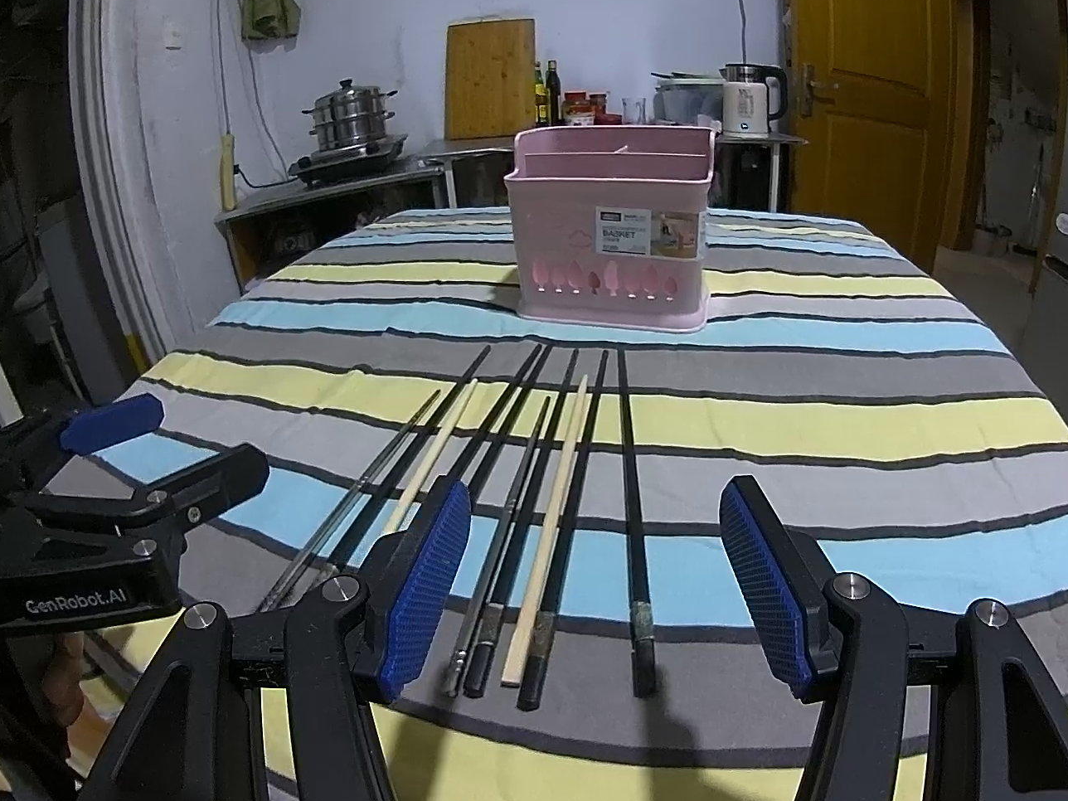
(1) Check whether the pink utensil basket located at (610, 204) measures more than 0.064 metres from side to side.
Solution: Yes.
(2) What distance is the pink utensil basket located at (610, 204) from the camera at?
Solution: About 331 millimetres.
